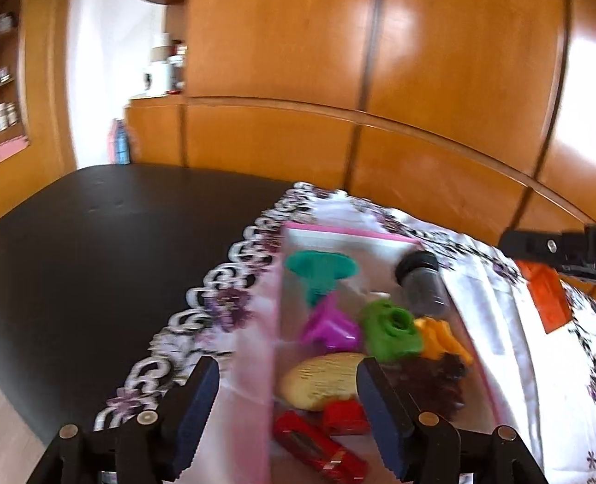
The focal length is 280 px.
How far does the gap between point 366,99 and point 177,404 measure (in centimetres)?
53.1

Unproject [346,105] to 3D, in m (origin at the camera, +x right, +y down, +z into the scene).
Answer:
(0.091, -0.258, 0.483)

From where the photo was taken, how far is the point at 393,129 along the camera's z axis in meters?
0.485

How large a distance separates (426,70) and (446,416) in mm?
515

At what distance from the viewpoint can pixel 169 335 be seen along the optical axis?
0.231 meters

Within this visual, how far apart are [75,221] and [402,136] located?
61.0cm

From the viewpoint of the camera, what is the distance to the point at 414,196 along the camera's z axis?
533 mm

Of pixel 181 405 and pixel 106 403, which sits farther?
pixel 106 403

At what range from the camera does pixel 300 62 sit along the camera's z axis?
45.8cm

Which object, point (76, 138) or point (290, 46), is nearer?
point (290, 46)

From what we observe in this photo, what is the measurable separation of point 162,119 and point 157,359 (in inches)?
23.44

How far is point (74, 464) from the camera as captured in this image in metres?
0.037

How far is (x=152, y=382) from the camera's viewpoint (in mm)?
187

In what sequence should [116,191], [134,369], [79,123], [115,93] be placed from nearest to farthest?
[134,369]
[116,191]
[115,93]
[79,123]

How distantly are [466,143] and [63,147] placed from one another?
194.0cm

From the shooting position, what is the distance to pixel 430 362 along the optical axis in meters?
0.193

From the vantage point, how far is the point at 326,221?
1.406 ft

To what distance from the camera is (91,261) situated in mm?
307

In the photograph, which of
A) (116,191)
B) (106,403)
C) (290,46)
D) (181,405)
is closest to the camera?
(181,405)

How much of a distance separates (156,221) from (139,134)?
42.9 centimetres

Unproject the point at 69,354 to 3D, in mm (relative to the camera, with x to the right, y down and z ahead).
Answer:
(-221, 99, 192)

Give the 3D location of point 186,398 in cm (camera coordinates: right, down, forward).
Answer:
(-3.6, 4.9, 7.5)

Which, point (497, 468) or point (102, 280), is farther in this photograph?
point (102, 280)
